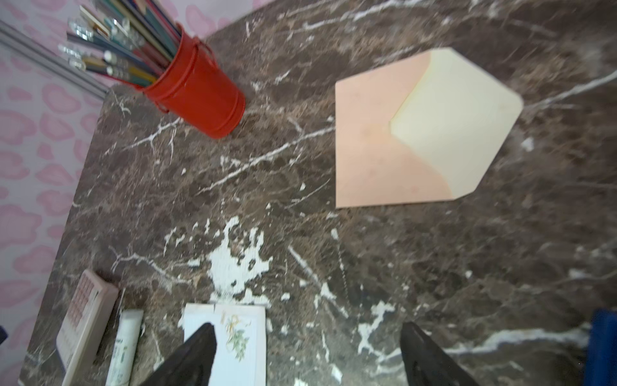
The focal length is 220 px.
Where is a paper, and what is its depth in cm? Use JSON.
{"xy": [386, 170], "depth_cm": 23.0}
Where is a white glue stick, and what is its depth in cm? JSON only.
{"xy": [133, 322], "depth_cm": 30.4}
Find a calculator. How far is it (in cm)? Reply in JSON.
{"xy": [74, 328], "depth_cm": 34.2}
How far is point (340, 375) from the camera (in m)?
0.200
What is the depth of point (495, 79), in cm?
21.3
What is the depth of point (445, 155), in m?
0.211
